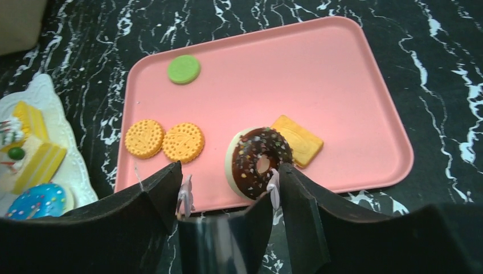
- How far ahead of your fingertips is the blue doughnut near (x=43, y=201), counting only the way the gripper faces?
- 35 millimetres.
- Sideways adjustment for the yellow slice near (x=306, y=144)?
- Probably 75 millimetres to the right.
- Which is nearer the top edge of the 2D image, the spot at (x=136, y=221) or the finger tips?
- The finger tips are nearer the top of the 2D image than the spot at (x=136, y=221).
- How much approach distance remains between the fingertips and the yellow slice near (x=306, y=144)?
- 76 millimetres from the fingertips.
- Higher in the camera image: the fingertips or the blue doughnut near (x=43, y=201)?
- In the camera image, the fingertips appear higher than the blue doughnut near (x=43, y=201).
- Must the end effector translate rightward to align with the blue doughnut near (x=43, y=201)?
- no
